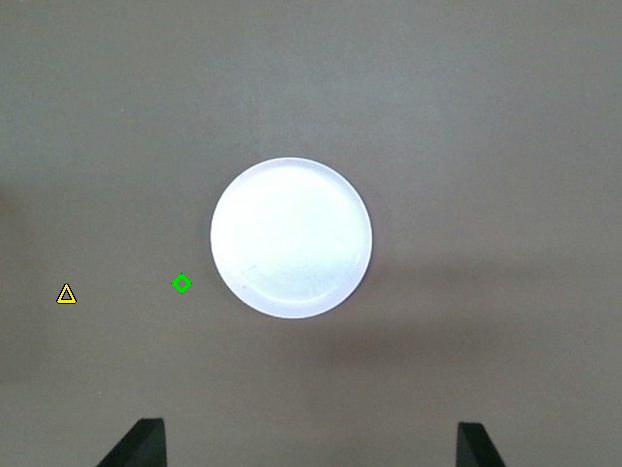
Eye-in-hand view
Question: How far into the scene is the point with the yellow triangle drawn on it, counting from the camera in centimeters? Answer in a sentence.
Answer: In this image, the depth of the point with the yellow triangle drawn on it is roughly 63 cm.

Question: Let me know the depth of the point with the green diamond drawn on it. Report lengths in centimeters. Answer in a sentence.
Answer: The estimated depth of the point with the green diamond drawn on it from the camera is 61 cm.

